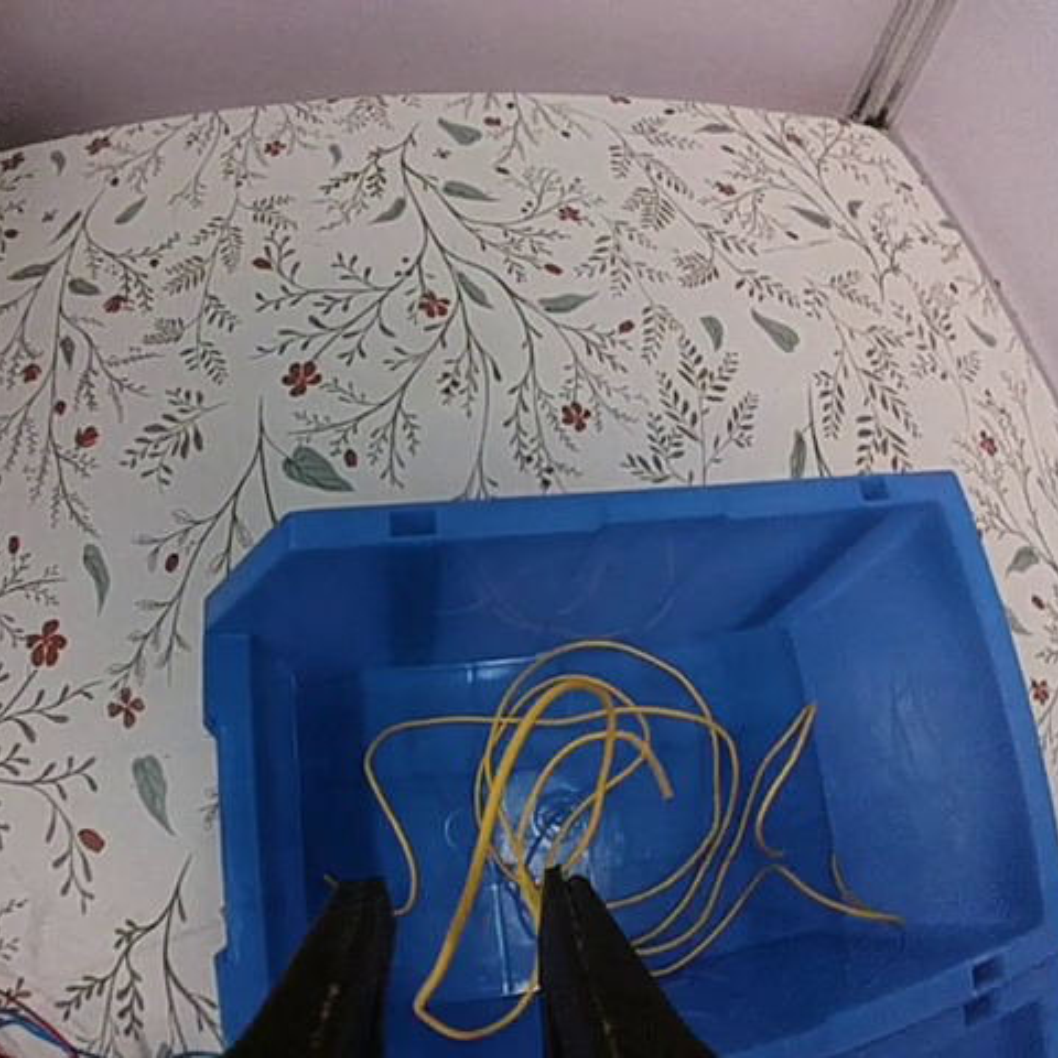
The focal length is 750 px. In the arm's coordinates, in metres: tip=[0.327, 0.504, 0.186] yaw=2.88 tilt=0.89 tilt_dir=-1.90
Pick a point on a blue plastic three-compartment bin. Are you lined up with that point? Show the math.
Blue plastic three-compartment bin: at (840, 596)
Going straight down, the gripper lands at: (421, 881)
Error right in the image ≈ 0.153 m
Error up in the image ≈ 0.089 m
Image right, in the arm's axes = (cos(yaw), sin(yaw)) = (cos(2.88), sin(2.88)) = (-0.966, 0.259)
Image up, in the arm's axes = (-sin(yaw), cos(yaw)) = (-0.259, -0.966)
Move = error right × image right + error up × image up = 0.153 × (-0.966, 0.259) + 0.089 × (-0.259, -0.966) = (-0.171, -0.046) m
Target = tip + move = (0.327, 0.504) + (-0.171, -0.046) = (0.156, 0.458) m
Length of the move = √((-0.171)² + (-0.046)²) = 0.177 m
Lined up (within 0.02 m)? 0.177 ≥ 0.02, so no
